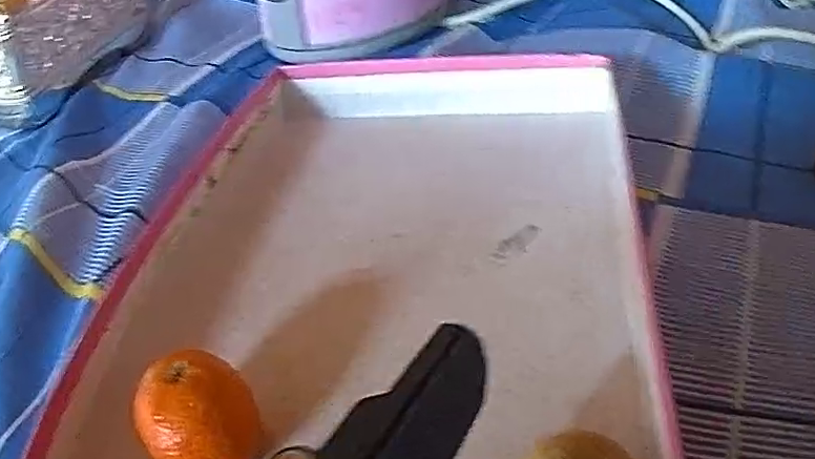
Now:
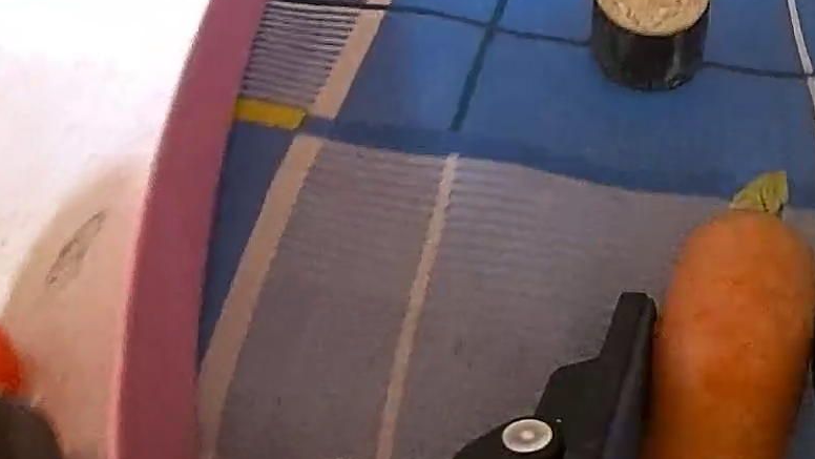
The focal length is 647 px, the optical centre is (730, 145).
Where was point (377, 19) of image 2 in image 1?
[687, 153]
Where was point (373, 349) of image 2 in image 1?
[732, 296]
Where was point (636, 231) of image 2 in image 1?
out of view
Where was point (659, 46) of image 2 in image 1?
out of view
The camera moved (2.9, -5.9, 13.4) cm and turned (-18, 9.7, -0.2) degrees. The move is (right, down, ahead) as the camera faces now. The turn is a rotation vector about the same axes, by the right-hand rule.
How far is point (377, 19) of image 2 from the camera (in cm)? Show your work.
Same point in image 1: (687, 153)
Lens distortion: too large to triangulate
Estimated depth: about 16.5 cm
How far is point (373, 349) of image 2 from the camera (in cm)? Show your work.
Same point in image 1: (732, 296)
Lens distortion: too large to triangulate
Estimated depth: about 10.6 cm
